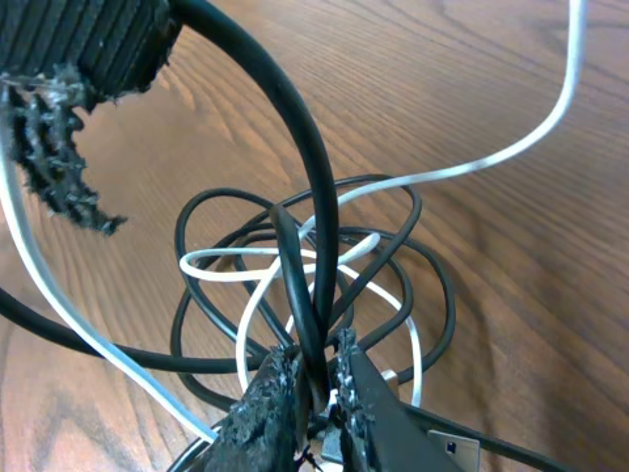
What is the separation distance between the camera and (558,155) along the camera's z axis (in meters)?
0.280

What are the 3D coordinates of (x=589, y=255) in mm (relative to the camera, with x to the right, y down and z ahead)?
(151, 10, 238)

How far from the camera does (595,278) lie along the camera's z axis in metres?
0.230

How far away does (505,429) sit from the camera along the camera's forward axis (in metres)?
0.201

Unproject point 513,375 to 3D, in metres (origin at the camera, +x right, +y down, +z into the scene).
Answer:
(0.098, 0.069, 0.213)

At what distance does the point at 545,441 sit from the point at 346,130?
0.805ft

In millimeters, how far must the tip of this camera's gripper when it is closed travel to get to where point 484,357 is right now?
158

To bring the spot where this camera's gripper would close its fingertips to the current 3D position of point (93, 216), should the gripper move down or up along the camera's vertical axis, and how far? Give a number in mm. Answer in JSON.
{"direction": "up", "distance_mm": 37}

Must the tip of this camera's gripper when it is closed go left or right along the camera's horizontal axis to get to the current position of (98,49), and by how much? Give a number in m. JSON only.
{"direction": "left", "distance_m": 0.024}

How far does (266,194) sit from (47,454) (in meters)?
0.219

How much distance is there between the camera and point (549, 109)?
0.995 ft

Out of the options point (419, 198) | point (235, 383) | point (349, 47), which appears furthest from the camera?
point (349, 47)

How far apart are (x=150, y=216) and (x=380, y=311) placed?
208mm

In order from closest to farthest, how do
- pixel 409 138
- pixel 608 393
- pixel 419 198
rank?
1. pixel 608 393
2. pixel 419 198
3. pixel 409 138

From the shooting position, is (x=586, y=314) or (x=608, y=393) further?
(x=586, y=314)

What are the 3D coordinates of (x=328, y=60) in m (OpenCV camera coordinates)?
(0.013, -0.168, 0.406)

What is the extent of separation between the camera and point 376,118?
1.125 ft

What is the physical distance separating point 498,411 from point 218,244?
0.671 feet

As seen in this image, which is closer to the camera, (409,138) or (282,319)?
(282,319)

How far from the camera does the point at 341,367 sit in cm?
8.3

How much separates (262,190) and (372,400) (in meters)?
0.272

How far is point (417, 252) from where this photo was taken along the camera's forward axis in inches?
10.43

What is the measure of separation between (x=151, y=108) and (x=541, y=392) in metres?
0.422

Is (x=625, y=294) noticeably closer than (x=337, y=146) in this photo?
Yes

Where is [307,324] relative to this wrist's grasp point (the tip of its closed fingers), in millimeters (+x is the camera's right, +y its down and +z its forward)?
(2, -15, 0)

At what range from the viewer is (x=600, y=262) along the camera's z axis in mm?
234

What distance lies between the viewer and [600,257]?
9.27 inches
